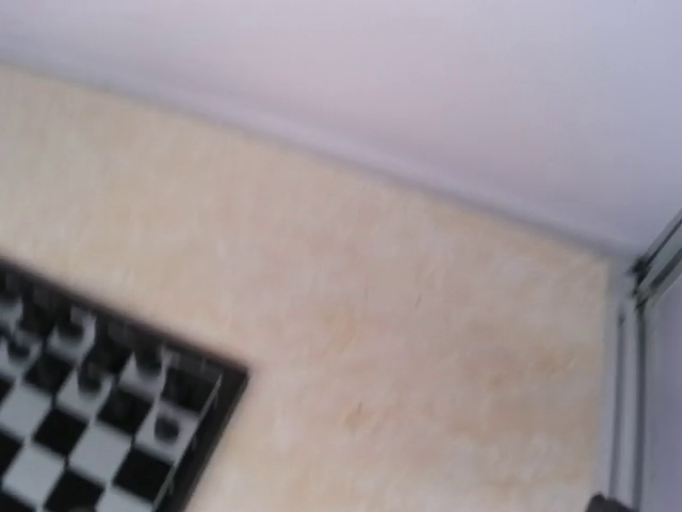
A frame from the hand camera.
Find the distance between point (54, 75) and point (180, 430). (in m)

0.516 metres

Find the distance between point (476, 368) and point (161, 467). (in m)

0.238 metres

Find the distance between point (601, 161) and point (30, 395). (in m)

0.503 metres

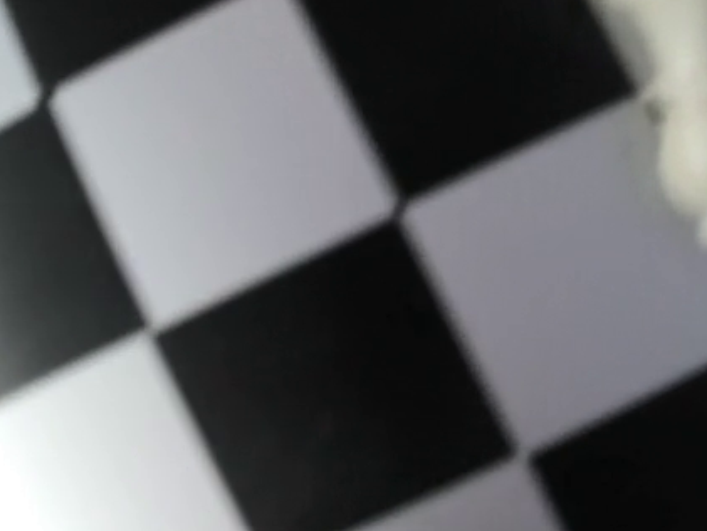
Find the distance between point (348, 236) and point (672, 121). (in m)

0.038 metres

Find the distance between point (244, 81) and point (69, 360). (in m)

0.039 metres

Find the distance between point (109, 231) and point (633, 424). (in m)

0.065 metres

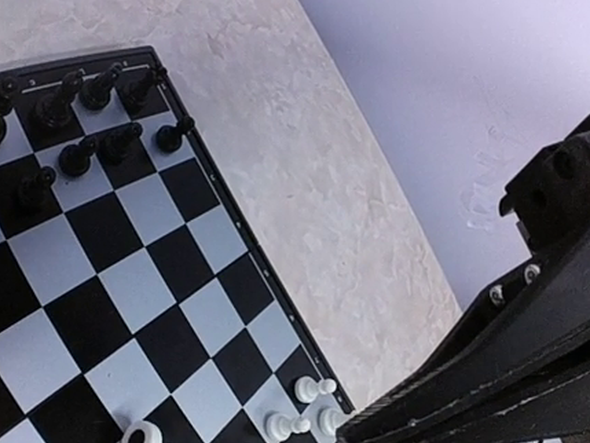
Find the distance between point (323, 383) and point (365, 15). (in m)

0.437 metres

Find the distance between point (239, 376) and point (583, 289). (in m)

0.192 metres

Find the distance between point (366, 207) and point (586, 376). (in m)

0.361 metres

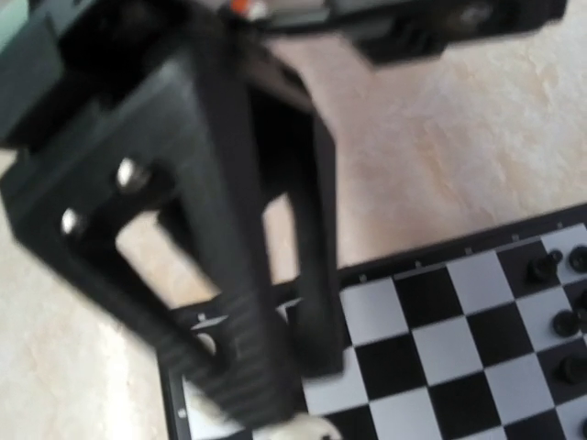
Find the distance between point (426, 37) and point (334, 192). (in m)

0.053 metres

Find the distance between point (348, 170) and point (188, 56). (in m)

0.240 metres

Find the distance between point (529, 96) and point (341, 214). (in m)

0.179 metres

